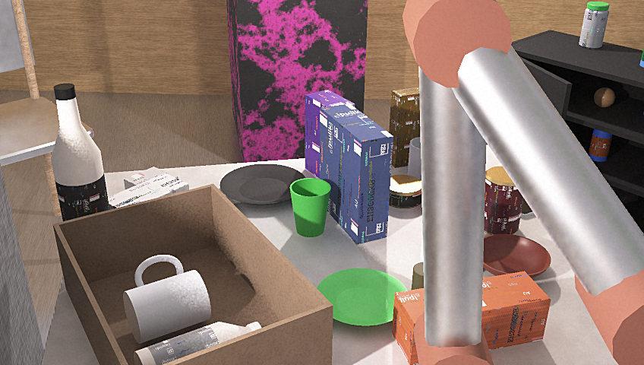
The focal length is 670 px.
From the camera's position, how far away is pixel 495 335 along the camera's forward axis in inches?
36.99

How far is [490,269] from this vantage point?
1.08 m

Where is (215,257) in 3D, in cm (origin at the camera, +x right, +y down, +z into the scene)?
(-18.2, 12.7, 114.5)

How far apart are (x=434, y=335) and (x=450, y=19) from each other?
1.195ft

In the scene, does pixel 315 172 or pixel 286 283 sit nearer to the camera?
pixel 286 283

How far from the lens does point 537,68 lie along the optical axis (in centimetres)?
177.9

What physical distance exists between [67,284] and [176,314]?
217 mm

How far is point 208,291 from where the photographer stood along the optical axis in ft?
3.48

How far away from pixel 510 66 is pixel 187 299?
0.57 meters

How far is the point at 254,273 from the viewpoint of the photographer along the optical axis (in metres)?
1.04

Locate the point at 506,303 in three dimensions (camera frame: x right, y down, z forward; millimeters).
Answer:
(254, 166, 927)

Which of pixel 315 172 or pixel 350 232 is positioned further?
pixel 315 172

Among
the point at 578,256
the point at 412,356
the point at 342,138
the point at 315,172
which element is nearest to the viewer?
the point at 578,256

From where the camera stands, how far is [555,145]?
1.839 ft

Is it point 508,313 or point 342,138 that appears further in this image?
point 342,138

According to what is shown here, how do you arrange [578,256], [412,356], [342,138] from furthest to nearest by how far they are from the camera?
[342,138] → [412,356] → [578,256]

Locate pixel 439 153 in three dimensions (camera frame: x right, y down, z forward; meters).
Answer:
(0.113, -0.028, 0.646)

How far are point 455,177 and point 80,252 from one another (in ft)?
2.14

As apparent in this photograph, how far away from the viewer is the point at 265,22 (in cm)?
258.0

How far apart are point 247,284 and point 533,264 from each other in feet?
1.57

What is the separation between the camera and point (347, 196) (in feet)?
3.90

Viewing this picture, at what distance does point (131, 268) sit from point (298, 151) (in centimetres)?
178.7

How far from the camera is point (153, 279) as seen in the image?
108.7 centimetres
